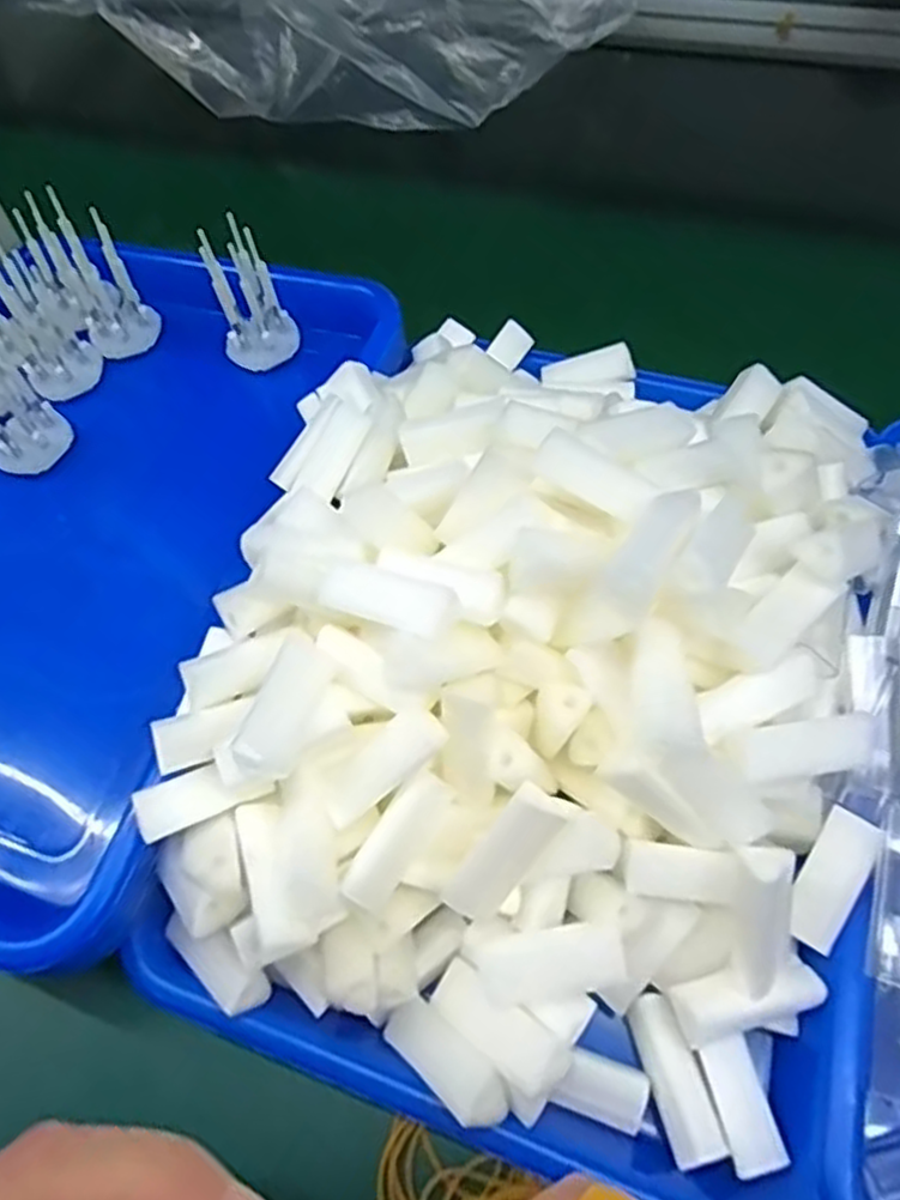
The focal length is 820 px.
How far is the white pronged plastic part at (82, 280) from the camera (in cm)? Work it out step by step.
Endpoints: (28, 191), (130, 358)
Actual size ≈ 10.6 cm
Size in the image = √((130 − 28)² + (358 − 191)²) = 196 px
Depth = focal length × actual size ÷ size in the image = 820 × 10.6 ÷ 196 = 44.3 cm
